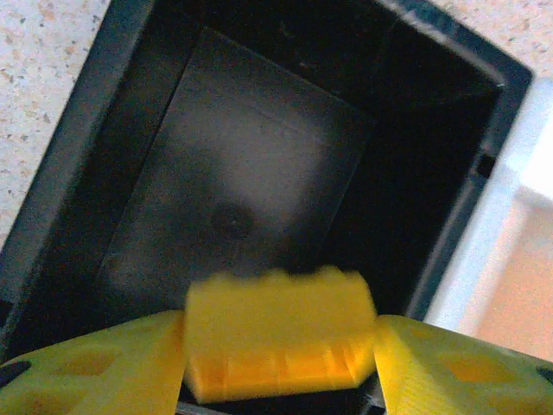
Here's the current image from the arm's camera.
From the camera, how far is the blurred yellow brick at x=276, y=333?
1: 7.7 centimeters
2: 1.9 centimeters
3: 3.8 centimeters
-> 1
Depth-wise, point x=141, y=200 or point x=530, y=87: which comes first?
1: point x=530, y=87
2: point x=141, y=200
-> 1
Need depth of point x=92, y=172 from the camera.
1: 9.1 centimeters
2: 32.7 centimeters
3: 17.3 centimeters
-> 1
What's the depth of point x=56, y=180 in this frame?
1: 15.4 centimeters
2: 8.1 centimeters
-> 2
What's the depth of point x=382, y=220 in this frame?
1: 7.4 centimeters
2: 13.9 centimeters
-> 2
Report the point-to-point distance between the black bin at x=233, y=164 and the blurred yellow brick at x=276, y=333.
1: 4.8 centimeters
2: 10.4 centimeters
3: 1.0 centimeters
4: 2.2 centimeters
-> 2
